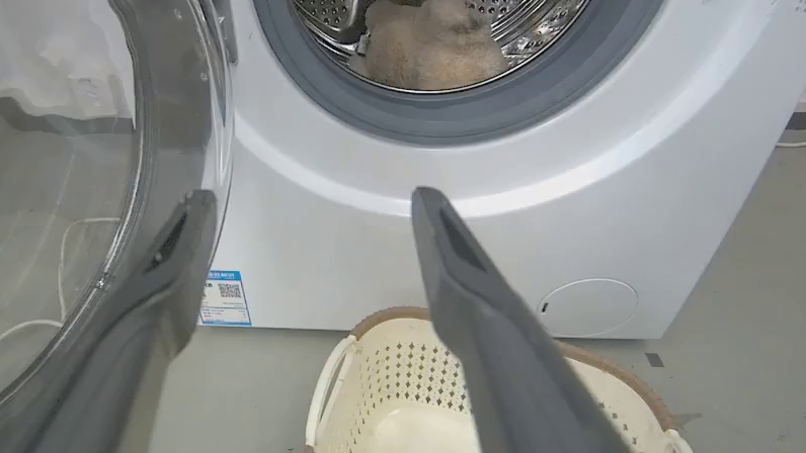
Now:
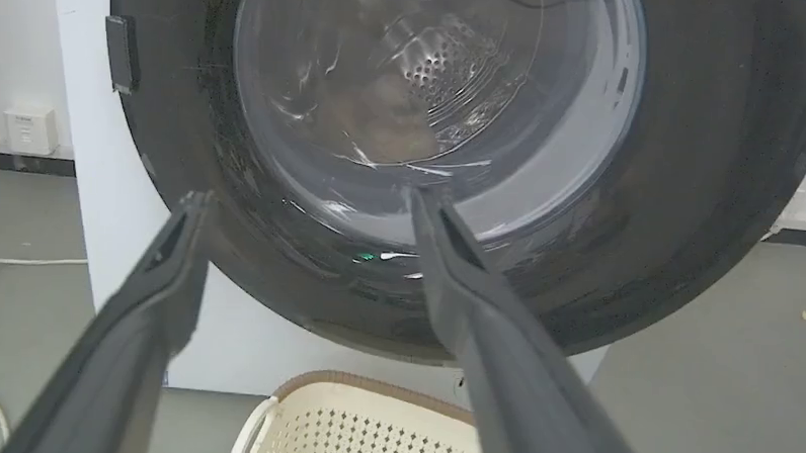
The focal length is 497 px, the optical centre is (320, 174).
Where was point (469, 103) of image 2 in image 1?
[539, 9]
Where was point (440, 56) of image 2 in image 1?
out of view
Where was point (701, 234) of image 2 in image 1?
moved
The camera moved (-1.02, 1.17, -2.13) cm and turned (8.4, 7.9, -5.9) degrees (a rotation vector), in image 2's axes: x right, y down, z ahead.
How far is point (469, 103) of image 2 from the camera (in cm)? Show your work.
In image 1: (539, 9)
Lens distortion: small
Without the rotation = (539, 9) rotated by (-8.4, -7.9, 5.9) degrees = (466, 110)
Parallax in y = 110 - 103 = 7 px, too small to triangulate
Estimated depth ≈ 47.9 cm
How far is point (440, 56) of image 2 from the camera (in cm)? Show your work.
In image 1: out of view, so can't triangulate
Estimated depth ≈ 46.1 cm
